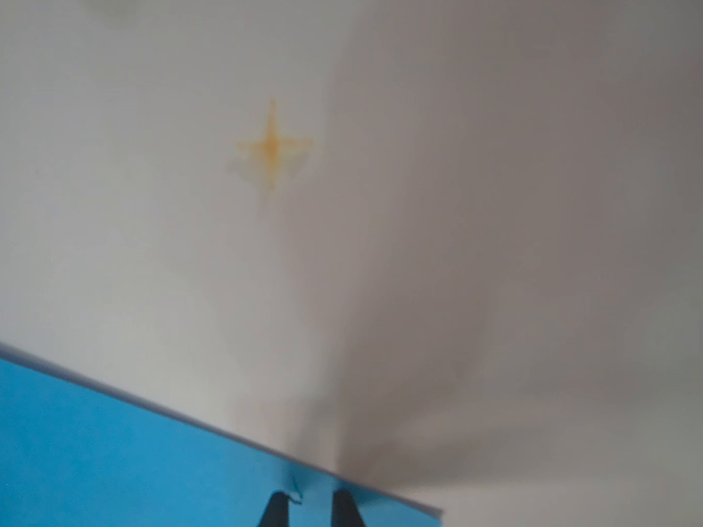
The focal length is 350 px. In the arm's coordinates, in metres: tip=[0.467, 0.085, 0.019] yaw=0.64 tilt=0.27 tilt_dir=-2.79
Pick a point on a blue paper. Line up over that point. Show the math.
Blue paper: pixel (103, 501)
Going straight down, the gripper lands at: (320, 478)
Offset right in the image ≈ -0.084 m
Offset up in the image ≈ -0.032 m
Image right, in the arm's axes = (cos(yaw), sin(yaw)) = (cos(0.64), sin(0.64)) = (0.802, 0.597)
Image up, in the arm's axes = (-sin(yaw), cos(yaw)) = (-0.597, 0.802)
Move = offset right × image right + offset up × image up = -0.084 × (0.802, 0.597) + (-0.032) × (-0.597, 0.802) = (-0.048, -0.076) m
Target = tip + move = (0.467, 0.085) + (-0.048, -0.076) = (0.419, 0.009) m
Distance to move = √((-0.048)² + (-0.076)²) = 0.090 m
Already lined up (within 0.02 m)? 0.090 ≥ 0.02, so no
